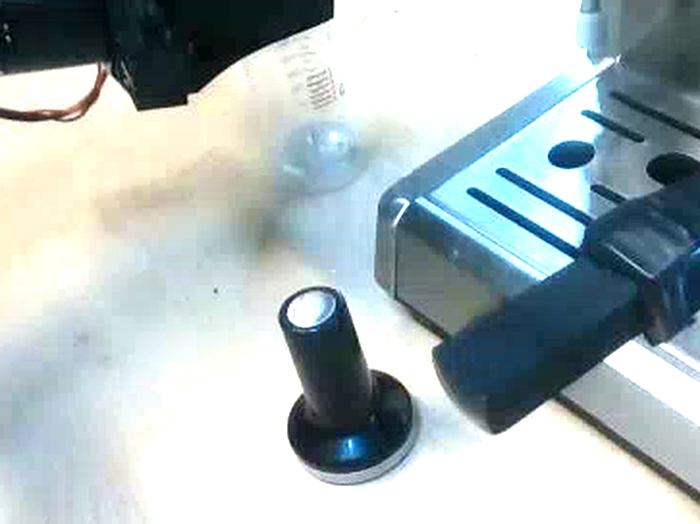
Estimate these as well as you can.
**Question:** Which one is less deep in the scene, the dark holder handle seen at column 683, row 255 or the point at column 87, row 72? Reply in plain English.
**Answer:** The dark holder handle seen at column 683, row 255 is the nearer one.

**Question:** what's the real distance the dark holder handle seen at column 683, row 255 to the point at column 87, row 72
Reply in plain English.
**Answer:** It's about 52.5 cm.

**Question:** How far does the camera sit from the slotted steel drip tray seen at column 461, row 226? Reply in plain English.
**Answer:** Somewhere near 45.4 cm.

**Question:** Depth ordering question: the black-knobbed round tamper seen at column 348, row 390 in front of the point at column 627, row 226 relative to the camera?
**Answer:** No

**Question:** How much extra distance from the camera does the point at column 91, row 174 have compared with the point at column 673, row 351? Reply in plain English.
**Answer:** By about 25.3 cm.

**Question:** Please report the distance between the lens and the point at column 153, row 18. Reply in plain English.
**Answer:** It's roughly 46.5 cm from the lens.

